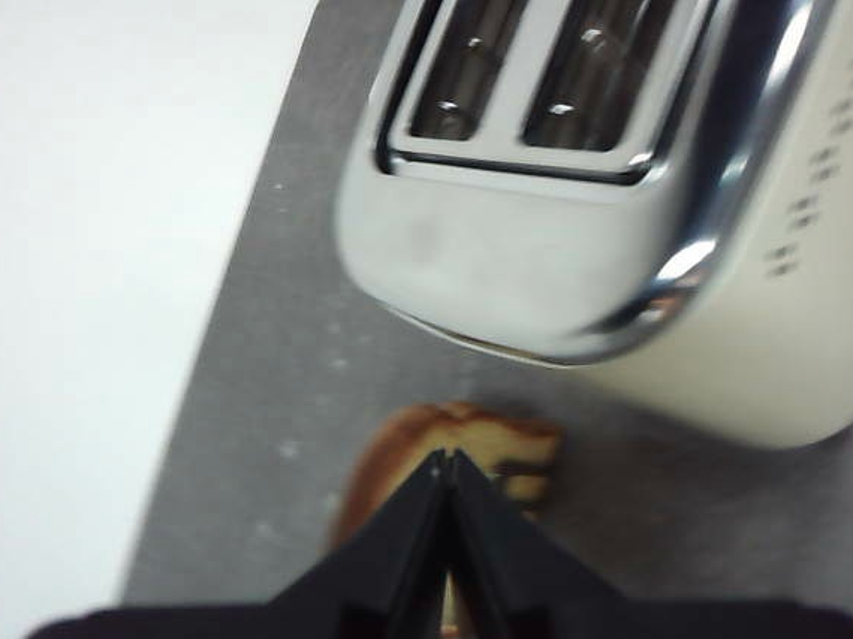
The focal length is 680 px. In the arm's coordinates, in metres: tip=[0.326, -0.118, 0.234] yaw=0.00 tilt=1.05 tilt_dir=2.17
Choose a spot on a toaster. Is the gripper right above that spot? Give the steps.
Toaster: pixel (633, 183)
Going straight down, the gripper lands at: (826, 565)
Error right in the image ≈ 0.033 m, after correcting for the viewing angle (in raw pixels, the point is left of the landing spot)
Error up in the image ≈ 0.069 m
Image right, in the arm's axes = (cos(yaw), sin(yaw)) = (cos(0.00), sin(0.00)) = (1.000, 0.000)
Image up, in the arm's axes = (-sin(yaw), cos(yaw)) = (0.000, 1.000)
Move = error right * image right + error up * image up = 0.033 * (1.000, 0.000) + 0.069 * (0.000, 1.000) = (0.033, 0.069) m
Target = tip + move = (0.326, -0.118) + (0.033, 0.069) = (0.359, -0.049) m
Distance to move = sqrt(0.033^2 + 0.069^2) = 0.076 m
Lined up (within 0.02 m)? 0.076 >= 0.02, so no
